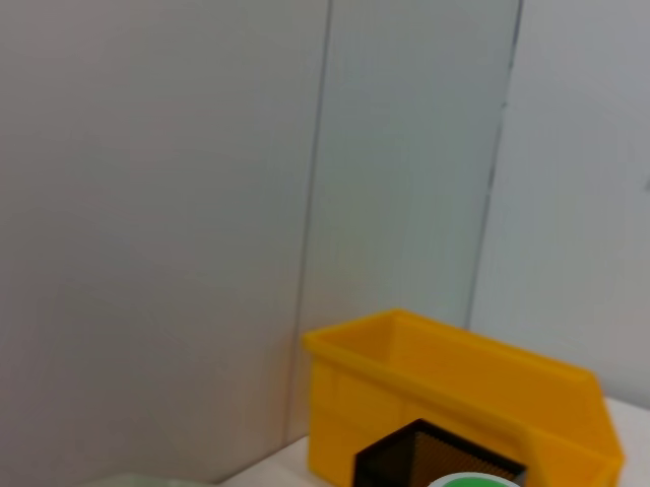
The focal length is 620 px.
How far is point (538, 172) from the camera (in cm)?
80.1
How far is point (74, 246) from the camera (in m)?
0.34
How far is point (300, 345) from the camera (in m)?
0.53
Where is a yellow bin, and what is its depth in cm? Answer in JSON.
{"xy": [447, 401], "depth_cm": 41.1}
